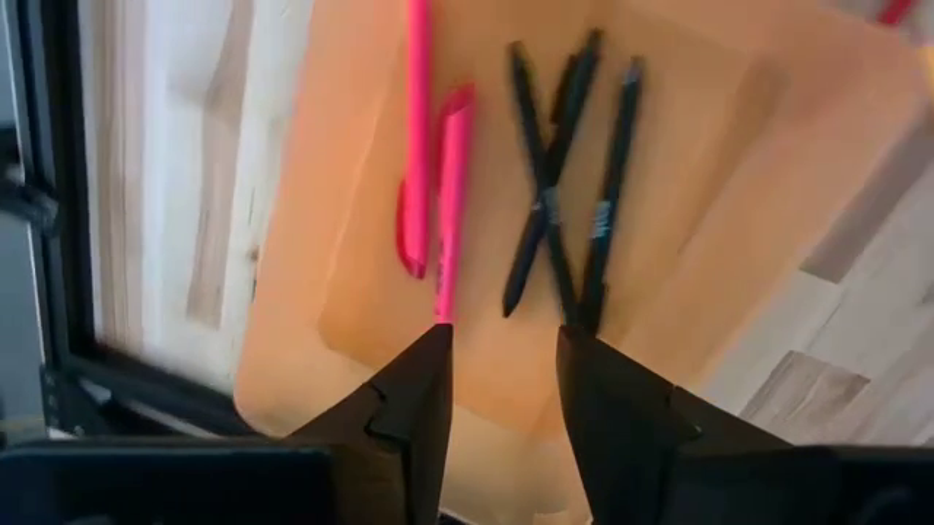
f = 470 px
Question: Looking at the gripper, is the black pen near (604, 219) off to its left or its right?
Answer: Right

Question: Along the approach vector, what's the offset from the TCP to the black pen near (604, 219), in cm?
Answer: Approx. 12.4 cm

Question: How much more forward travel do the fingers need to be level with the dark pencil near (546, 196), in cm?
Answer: Approx. 12.7 cm

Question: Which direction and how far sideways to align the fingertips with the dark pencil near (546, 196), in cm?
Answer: Right 2.6 cm

